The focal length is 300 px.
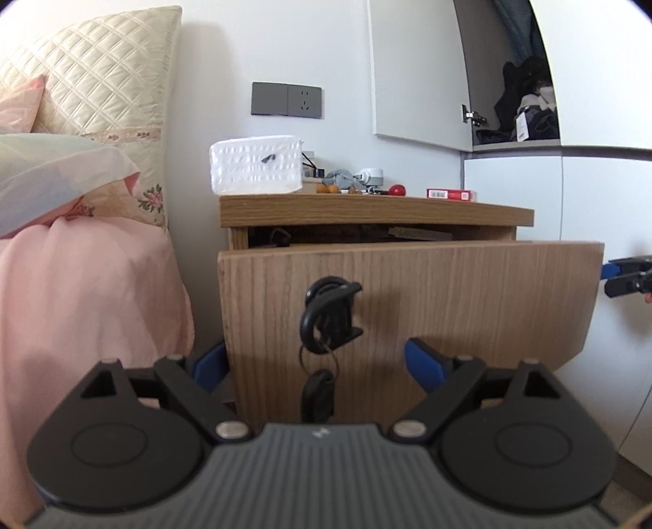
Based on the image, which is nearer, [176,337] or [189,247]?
[176,337]

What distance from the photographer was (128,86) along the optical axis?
1.286ft

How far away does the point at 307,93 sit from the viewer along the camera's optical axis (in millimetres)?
643

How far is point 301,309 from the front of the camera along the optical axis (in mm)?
126

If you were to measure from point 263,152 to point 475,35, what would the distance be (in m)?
1.043

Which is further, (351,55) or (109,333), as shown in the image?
(351,55)

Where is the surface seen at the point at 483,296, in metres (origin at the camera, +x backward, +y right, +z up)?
(-0.157, 0.092, -0.015)

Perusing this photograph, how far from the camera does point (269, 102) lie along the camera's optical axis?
61.8cm

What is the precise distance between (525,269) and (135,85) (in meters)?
0.636

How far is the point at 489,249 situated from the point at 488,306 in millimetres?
35

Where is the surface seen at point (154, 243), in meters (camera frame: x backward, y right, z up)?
(-0.356, -0.226, 0.036)

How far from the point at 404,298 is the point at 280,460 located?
106mm

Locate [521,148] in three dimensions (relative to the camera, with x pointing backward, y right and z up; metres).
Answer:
(-0.642, 0.541, 0.333)

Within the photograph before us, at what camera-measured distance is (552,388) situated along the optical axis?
67 millimetres

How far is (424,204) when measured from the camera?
278mm

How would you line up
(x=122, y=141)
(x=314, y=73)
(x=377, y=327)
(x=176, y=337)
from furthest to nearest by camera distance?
(x=314, y=73) > (x=122, y=141) > (x=176, y=337) > (x=377, y=327)

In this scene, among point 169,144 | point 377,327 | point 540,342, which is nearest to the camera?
point 377,327

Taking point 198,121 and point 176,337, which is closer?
point 176,337

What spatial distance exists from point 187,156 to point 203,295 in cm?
32.0

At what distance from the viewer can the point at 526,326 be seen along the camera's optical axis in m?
0.179

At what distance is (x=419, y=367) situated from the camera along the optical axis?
12.4 centimetres

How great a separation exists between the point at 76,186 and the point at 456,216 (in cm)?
40.3

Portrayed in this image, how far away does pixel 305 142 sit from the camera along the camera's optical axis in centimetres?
67.3
